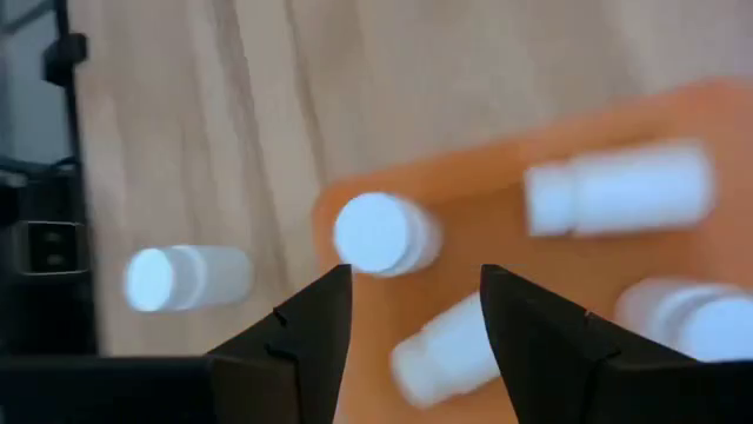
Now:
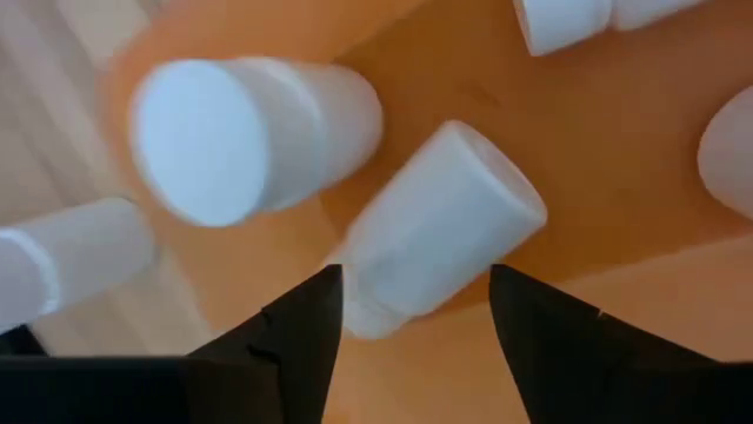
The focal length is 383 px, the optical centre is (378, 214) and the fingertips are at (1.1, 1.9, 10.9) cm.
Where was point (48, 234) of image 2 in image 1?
[208, 256]
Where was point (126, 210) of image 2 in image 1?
[242, 258]
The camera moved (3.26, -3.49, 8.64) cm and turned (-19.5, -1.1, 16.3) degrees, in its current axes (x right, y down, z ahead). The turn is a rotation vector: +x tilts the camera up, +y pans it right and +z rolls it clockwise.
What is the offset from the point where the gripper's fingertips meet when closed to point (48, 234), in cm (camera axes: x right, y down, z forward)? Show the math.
In image 1: (208, 256)
Lens distortion: small
Without the rotation = (208, 256) rotated by (19.5, 1.1, -16.3) degrees = (217, 171)
Shift in x = 217 − 48 = 169 px
Pixels from centre = 217 − 378 = -161 px
Depth = (focal length × move right − pixels from centre × move ahead) / shift = (383 × 3.26 − (-161) × 8.64) / 169 = (1248.58 − (-1391.04)) / 169 = 2639.62 / 169 = 15.6 cm
Right of the camera ≈ -13.6 cm
Down from the camera ≈ 0.9 cm
From the fingertips = (right, down, depth) − fingertips = (-13.6, 0.9, 15.6) − (1.1, 1.9, 10.9) = (-14.7, -1.0, 4.7) cm
Would the fingertips close on that exact spot? no
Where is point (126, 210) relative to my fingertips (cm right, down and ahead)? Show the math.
In image 1: (242, 258)
Lens distortion: small
Without the rotation = (242, 258) rotated by (19.5, 1.1, -16.3) degrees = (249, 164)
Shift in x = 249 − 126 = 123 px
Pixels from centre = 249 − 378 = -129 px
Depth = (focal length × move right − pixels from centre × move ahead) / shift = (383 × 3.26 − (-129) × 8.64) / 123 = (1248.58 − (-1114.56)) / 123 = 2363.14 / 123 = 19.2 cm
Right of the camera ≈ -12.8 cm
Down from the camera ≈ -0.2 cm
From the fingertips = (right, down, depth) − fingertips = (-12.8, -0.2, 19.2) − (1.1, 1.9, 10.9) = (-13.9, -2.1, 8.3) cm
Would the fingertips close on that exact spot? no
